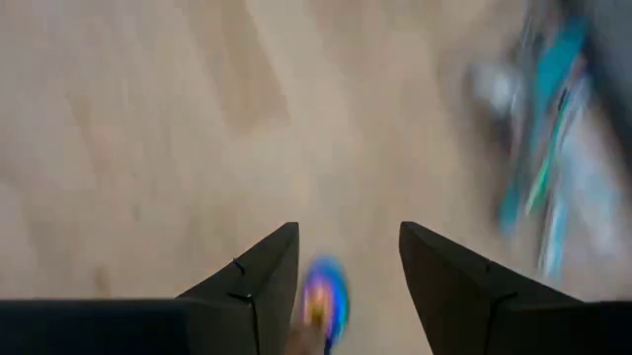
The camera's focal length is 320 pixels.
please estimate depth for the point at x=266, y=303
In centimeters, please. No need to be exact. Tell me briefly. About 7 cm.
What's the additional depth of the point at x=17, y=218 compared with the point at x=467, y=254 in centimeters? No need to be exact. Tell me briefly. Roughly 12 cm.
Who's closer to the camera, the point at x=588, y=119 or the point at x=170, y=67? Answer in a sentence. The point at x=170, y=67 is closer.
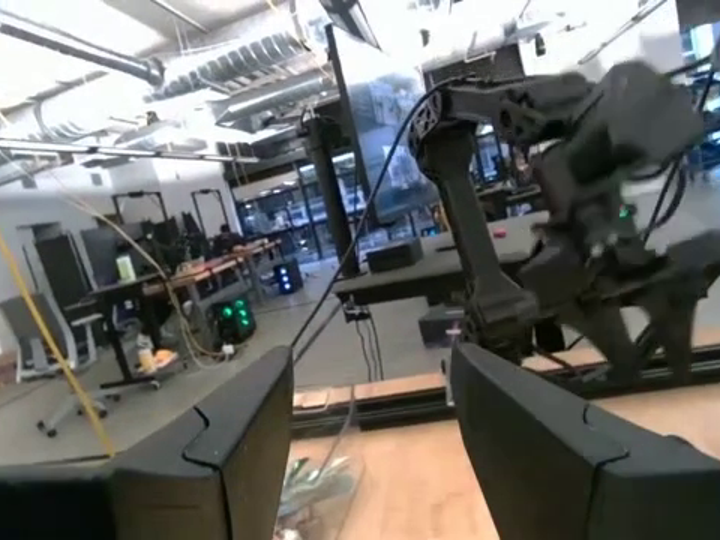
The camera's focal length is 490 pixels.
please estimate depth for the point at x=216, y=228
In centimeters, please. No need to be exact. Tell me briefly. About 554 cm.
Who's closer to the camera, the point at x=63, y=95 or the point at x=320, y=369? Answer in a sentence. The point at x=320, y=369 is closer.
